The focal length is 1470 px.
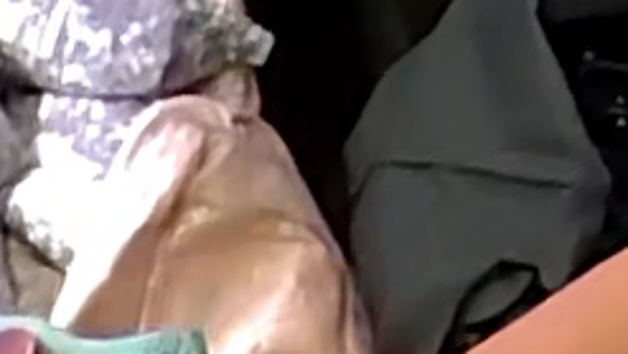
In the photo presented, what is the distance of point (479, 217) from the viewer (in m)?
0.915

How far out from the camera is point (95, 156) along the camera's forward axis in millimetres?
612

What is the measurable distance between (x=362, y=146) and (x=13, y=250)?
41.0 centimetres

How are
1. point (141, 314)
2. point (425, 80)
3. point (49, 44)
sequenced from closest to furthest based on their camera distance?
point (141, 314) → point (49, 44) → point (425, 80)

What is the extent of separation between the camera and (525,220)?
911 millimetres

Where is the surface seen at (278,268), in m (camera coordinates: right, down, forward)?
(-0.014, 0.037, 0.587)

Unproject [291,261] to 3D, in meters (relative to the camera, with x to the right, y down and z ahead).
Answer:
(-0.009, 0.034, 0.591)

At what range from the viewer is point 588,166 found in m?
0.922

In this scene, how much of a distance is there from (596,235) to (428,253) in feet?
0.348

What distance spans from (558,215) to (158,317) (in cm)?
39.9

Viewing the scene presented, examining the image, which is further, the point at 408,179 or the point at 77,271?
the point at 408,179

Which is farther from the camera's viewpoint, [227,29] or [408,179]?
[408,179]

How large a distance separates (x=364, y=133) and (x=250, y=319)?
0.441 m

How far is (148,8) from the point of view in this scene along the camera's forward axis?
0.651 metres

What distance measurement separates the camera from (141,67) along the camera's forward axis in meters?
0.630

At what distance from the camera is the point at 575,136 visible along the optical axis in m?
0.932

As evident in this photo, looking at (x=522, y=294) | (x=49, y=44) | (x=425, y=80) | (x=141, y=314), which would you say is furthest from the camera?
(x=425, y=80)

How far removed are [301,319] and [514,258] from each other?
351 millimetres

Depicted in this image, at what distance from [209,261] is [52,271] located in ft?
0.230

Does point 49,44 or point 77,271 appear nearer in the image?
point 77,271

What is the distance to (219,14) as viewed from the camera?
0.666m

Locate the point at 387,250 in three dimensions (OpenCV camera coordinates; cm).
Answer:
(4.6, 4.6, 91.2)

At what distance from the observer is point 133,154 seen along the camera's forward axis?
588mm
